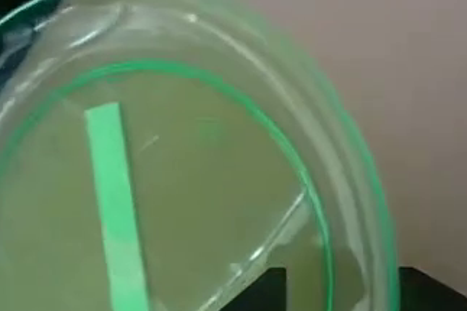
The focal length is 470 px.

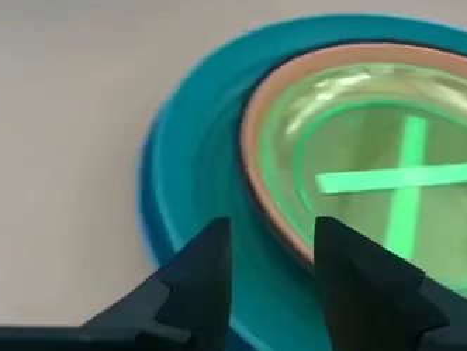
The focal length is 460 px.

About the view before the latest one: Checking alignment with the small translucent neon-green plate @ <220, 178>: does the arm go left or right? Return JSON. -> {"value": "left"}
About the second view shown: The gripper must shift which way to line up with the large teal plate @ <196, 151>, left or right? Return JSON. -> {"value": "left"}
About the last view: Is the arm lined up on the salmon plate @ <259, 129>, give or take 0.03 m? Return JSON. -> {"value": true}
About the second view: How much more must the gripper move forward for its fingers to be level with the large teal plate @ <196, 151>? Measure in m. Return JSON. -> {"value_m": 0.118}
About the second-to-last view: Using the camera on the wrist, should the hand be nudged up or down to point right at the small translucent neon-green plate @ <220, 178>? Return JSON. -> {"value": "up"}
